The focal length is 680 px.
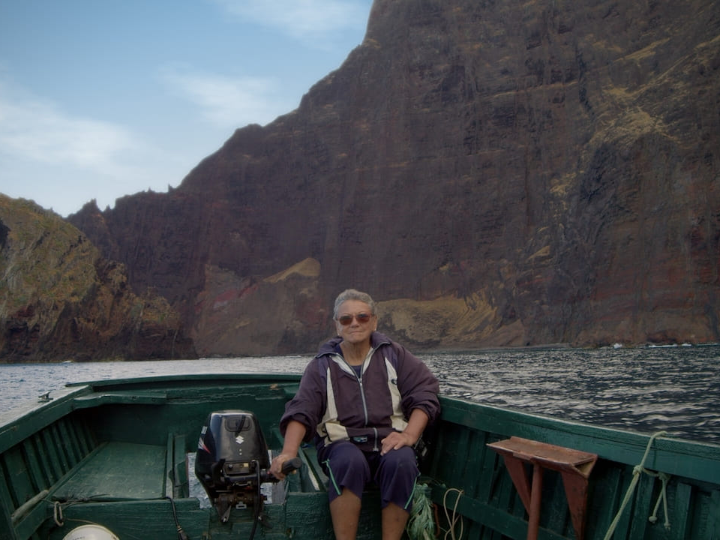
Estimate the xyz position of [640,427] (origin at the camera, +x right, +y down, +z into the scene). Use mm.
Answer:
(5218, 2928, 12957)

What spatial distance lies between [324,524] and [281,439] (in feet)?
6.68

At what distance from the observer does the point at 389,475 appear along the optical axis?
3576mm

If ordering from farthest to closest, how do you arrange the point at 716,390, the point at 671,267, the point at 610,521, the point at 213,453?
1. the point at 671,267
2. the point at 716,390
3. the point at 213,453
4. the point at 610,521

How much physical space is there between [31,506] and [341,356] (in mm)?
1931

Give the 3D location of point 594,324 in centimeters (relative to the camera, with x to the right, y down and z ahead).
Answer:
(2229, 519, 6614)

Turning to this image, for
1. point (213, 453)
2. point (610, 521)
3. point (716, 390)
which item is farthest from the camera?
point (716, 390)

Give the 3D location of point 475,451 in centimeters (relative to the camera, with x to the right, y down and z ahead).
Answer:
(69, 109, 412)

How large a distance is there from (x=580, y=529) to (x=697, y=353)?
4425 centimetres

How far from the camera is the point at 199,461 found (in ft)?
12.8

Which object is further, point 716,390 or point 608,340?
point 608,340

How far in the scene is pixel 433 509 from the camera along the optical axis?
13.7 ft

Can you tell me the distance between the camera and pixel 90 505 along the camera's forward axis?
380cm

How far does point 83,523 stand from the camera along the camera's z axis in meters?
3.76

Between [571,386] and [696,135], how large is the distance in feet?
158

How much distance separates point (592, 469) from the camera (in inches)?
124

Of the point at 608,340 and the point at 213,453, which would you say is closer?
the point at 213,453

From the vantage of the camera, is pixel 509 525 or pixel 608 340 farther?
pixel 608 340

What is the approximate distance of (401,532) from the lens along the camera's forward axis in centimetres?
361

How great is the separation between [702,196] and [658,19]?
24403 mm

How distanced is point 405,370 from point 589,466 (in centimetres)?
122

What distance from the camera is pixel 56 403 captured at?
4933mm

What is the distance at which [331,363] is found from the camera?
396cm
